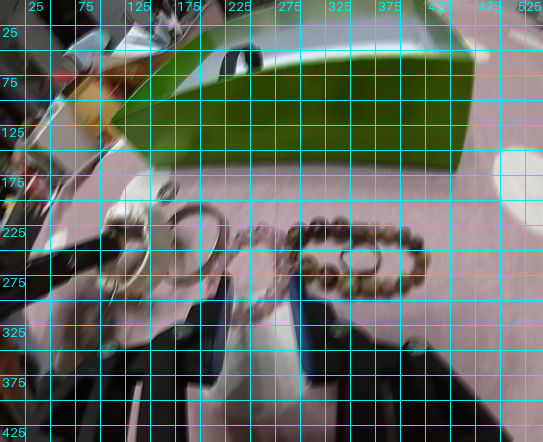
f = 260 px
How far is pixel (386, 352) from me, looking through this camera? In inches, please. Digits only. 2.8
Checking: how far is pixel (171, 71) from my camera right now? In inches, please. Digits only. 9.7
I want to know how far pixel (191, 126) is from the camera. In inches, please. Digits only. 6.8
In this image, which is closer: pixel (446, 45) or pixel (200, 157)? pixel (446, 45)
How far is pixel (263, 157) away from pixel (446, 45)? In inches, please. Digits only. 6.0
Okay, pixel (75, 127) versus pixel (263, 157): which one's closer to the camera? pixel (263, 157)
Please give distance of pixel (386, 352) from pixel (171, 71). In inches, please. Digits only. 12.6
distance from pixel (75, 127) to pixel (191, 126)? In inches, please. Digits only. 13.7
